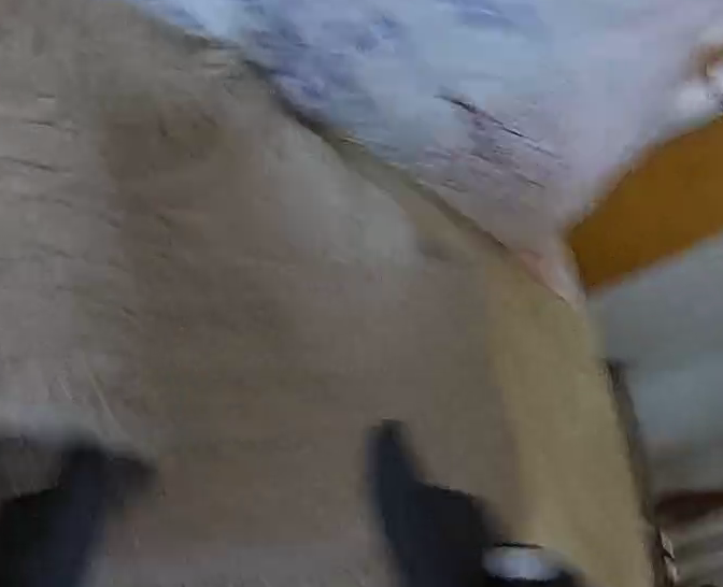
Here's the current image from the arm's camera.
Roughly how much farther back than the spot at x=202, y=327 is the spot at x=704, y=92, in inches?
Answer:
roughly 51.5 in
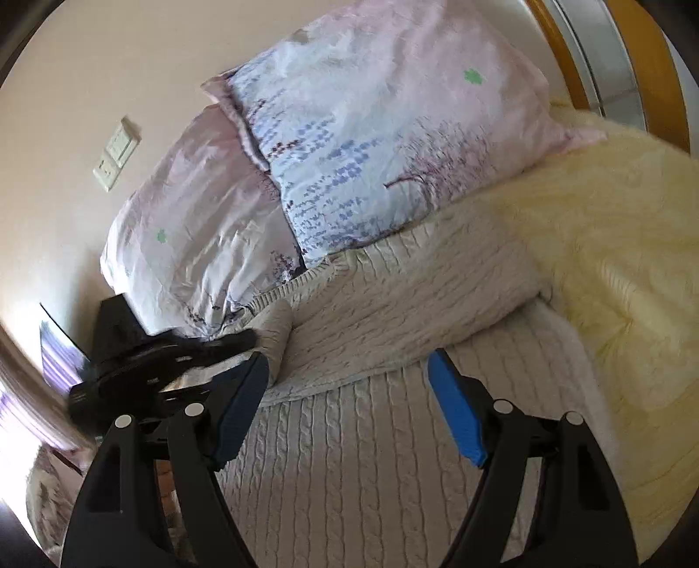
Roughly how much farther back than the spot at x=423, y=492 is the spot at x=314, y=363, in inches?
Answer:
roughly 5.5 in
